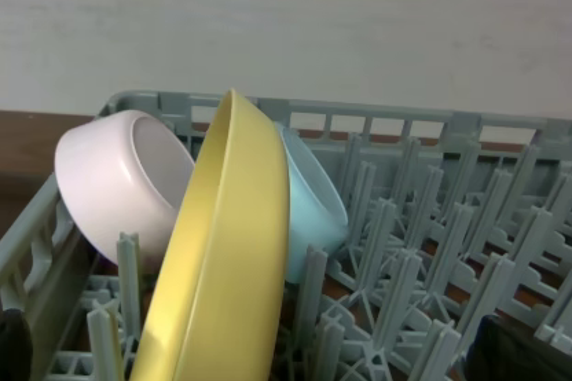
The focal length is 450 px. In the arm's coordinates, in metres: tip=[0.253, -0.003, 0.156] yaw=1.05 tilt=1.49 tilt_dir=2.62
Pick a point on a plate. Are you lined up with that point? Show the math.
Plate: at (222, 260)
Where the gripper would land, going straight down: (245, 352)
Gap right in the image ≈ -0.005 m
Gap up in the image ≈ 0.006 m
Image right, in the arm's axes = (cos(yaw), sin(yaw)) = (cos(1.05), sin(1.05)) = (0.498, 0.867)
Image up, in the arm's axes = (-sin(yaw), cos(yaw)) = (-0.867, 0.498)
Move = gap right × image right + gap up × image up = -0.005 × (0.498, 0.867) + 0.006 × (-0.867, 0.498) = (-0.008, -0.001) m
New position = tip + move = (0.253, -0.003) + (-0.008, -0.001) = (0.245, -0.004) m
Length of the move = √((-0.008)² + (-0.001)²) = 0.008 m
Lined up (within 0.02 m)? 0.008 < 0.02, so yes
